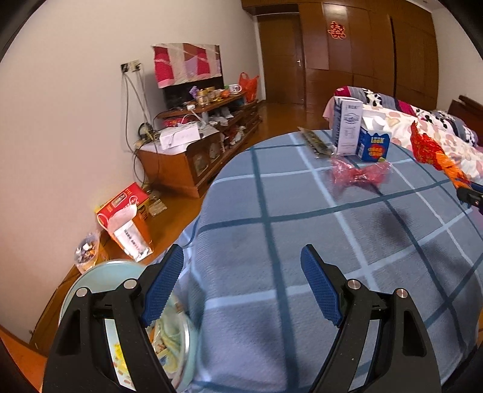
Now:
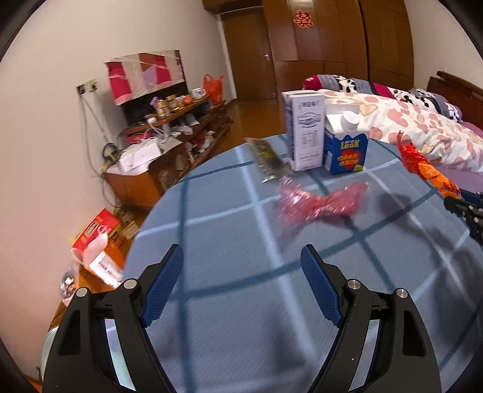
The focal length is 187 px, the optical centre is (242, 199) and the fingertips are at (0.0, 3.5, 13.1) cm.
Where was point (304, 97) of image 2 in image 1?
[350, 101]
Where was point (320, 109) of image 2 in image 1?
[359, 112]
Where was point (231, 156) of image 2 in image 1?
[286, 138]
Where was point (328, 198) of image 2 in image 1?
[364, 170]
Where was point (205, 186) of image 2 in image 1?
[269, 155]
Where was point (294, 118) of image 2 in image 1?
[342, 115]
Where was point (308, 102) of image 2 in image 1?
[352, 106]
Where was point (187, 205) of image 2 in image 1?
[258, 165]
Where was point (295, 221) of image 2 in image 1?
[341, 182]
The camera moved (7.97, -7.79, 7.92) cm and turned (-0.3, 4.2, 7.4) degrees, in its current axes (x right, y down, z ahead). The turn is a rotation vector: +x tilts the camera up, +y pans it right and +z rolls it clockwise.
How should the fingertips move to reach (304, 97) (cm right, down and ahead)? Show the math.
Same point in image 1: (350, 101)
Lens distortion: too large to triangulate
Depth by eye ≈ 22.5 cm
Right of the camera ≈ 8.9 cm
Down from the camera ≈ -14.4 cm
Offset = (right, down, depth) - fingertips = (8.9, -14.4, 22.5) - (0.0, 3.5, 13.1) = (8.9, -17.9, 9.4) cm
Between the fingers? no
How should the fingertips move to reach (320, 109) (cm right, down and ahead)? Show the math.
Same point in image 1: (359, 112)
Lens distortion: too large to triangulate
Depth by eye ≈ 23.8 cm
Right of the camera ≈ 11.7 cm
Down from the camera ≈ -13.3 cm
Offset = (right, down, depth) - fingertips = (11.7, -13.3, 23.8) - (0.0, 3.5, 13.1) = (11.7, -16.8, 10.7) cm
Between the fingers? no
